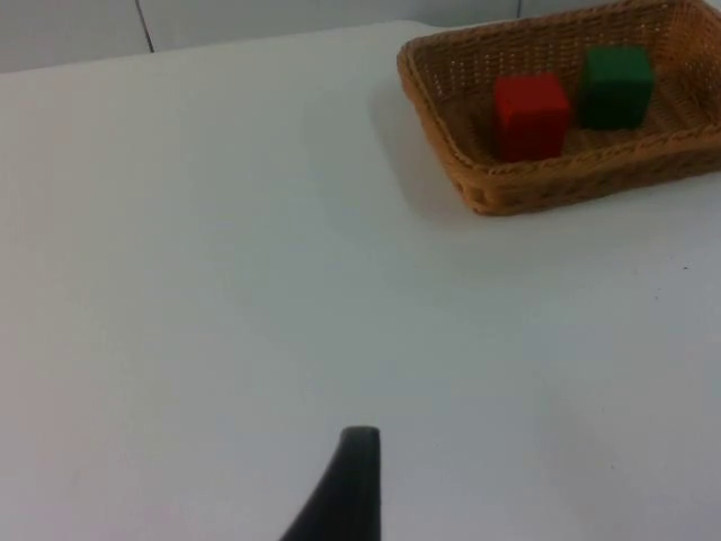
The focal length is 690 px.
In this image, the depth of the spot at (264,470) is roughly 42.1 cm.
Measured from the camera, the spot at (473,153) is 58.3 cm away.
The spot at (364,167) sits 59.7 cm from the camera.
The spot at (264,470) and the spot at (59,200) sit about 31.3 cm from each other.
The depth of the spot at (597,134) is 59.4 cm.
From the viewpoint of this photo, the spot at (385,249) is 53.5 cm away.
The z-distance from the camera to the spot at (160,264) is 53.3 cm.
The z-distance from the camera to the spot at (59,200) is 58.4 cm.
